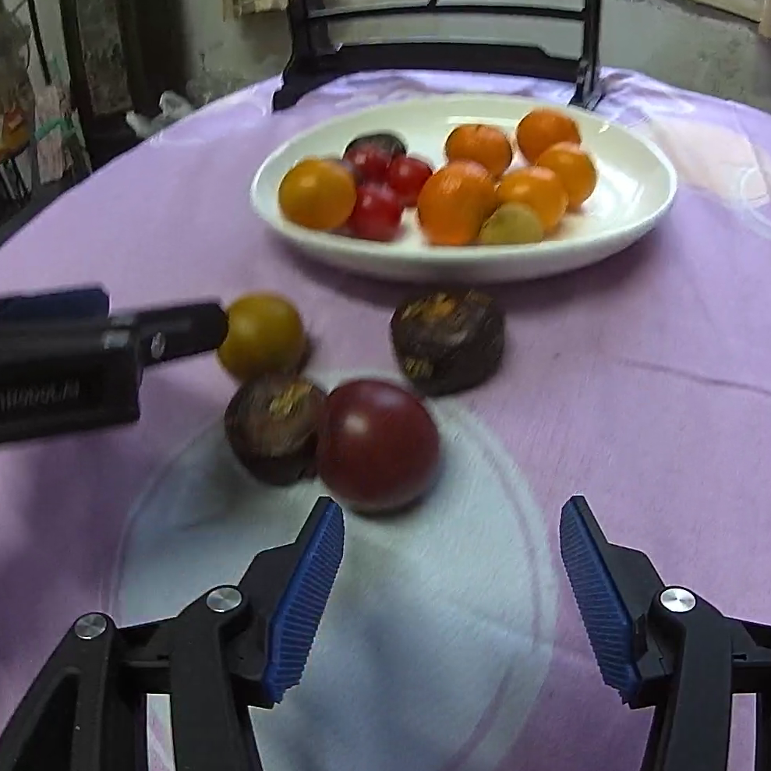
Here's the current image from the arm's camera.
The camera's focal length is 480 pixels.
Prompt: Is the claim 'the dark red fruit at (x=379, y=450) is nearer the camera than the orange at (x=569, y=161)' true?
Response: Yes

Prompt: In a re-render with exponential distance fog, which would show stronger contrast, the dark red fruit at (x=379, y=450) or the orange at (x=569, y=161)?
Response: The dark red fruit

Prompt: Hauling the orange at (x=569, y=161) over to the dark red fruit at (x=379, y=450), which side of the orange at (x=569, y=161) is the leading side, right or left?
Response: Left

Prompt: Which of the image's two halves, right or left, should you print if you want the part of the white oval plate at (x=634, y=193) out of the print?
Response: Left

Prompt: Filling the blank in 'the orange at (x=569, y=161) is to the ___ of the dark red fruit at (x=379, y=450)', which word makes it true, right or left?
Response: Right

